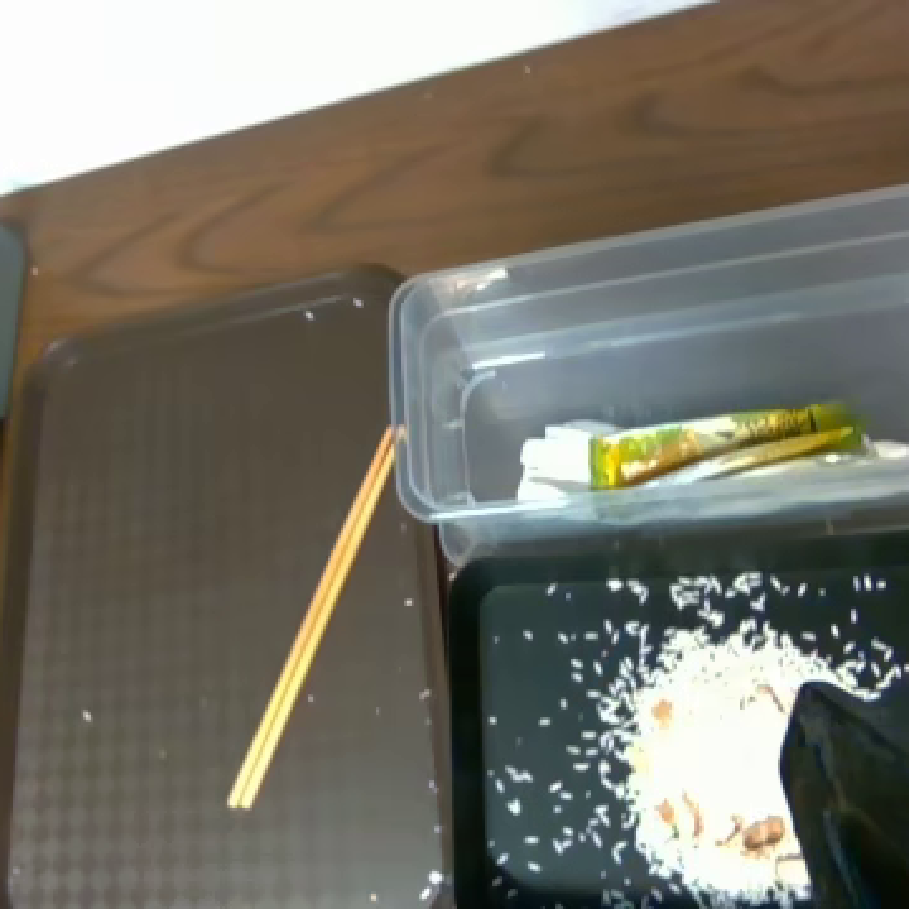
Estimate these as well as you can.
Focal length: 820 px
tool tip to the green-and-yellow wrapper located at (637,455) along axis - 31.7 cm.
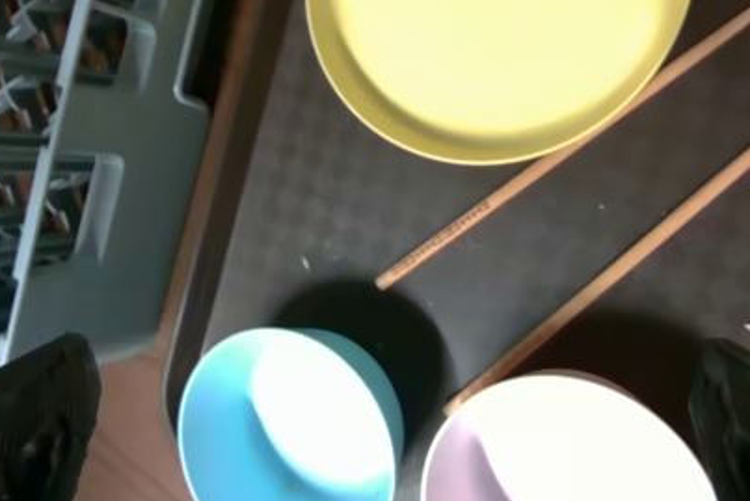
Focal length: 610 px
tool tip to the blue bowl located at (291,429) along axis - 17.4 cm.
